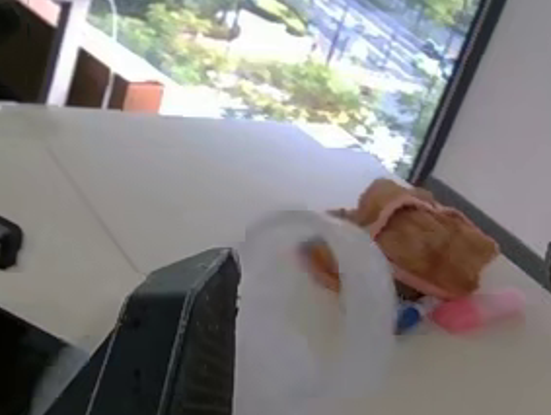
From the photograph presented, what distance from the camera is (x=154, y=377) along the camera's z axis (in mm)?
69

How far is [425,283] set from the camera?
565mm

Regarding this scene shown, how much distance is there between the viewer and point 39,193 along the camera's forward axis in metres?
0.60

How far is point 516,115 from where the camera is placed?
2.645ft

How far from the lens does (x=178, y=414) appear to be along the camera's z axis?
67 millimetres

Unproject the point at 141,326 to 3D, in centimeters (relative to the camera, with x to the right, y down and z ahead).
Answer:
(-1.3, 1.2, 7.5)

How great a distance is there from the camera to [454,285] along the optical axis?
57.4cm

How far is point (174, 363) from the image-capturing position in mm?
70

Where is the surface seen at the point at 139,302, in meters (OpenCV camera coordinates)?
(-0.014, 0.010, 0.079)

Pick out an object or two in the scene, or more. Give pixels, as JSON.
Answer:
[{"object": "plunger ring", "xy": [308, 291]}]

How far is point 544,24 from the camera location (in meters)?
0.80
